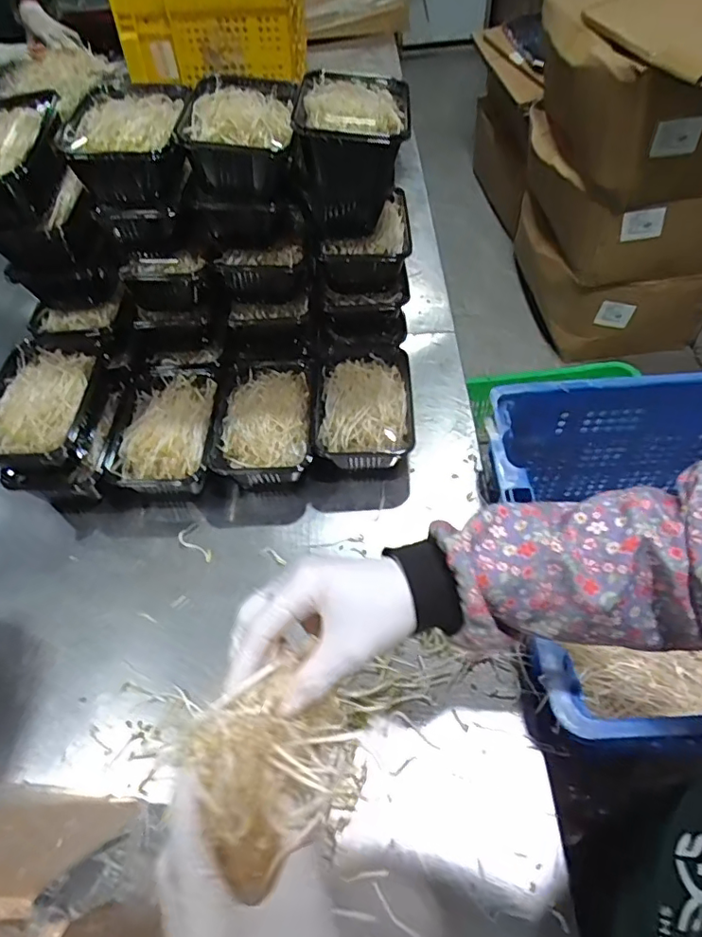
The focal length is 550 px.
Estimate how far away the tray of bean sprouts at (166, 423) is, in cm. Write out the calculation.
Edges: (152, 371), (152, 494)
Real span ~ 16.0 cm
Span in pixels = 494 - 371 = 123 px
Depth = focal length * real span / span in pixels = 550 * 16.0 / 123 = 71.5 cm
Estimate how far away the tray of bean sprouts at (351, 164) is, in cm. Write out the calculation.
Edges: (351, 74), (351, 236)
Real span ~ 18.7 cm
Span in pixels = 236 - 74 = 162 px
Depth = focal length * real span / span in pixels = 550 * 18.7 / 162 = 63.5 cm
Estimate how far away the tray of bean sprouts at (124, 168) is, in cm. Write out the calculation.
Edges: (59, 144), (182, 144)
Real span ~ 13.9 cm
Span in pixels = 182 - 59 = 123 px
Depth = focal length * real span / span in pixels = 550 * 13.9 / 123 = 62.2 cm
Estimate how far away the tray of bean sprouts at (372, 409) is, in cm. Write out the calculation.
Edges: (368, 349), (368, 470)
Real span ~ 15.7 cm
Span in pixels = 470 - 349 = 121 px
Depth = focal length * real span / span in pixels = 550 * 15.7 / 121 = 71.4 cm
